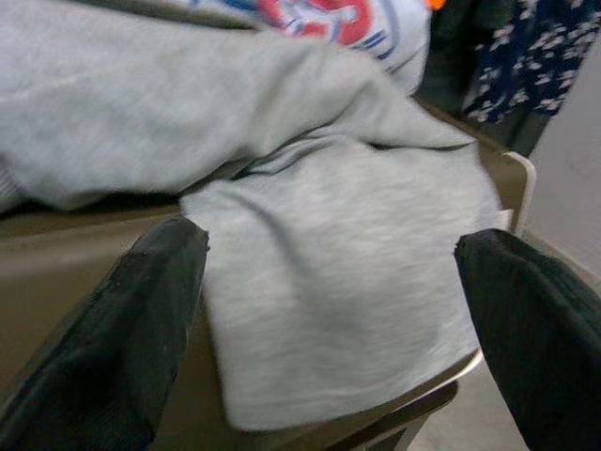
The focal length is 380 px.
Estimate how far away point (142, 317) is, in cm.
6.3
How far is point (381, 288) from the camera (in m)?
0.191
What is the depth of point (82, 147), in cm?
13.9
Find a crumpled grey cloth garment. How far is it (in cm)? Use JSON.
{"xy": [329, 283], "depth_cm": 18.8}
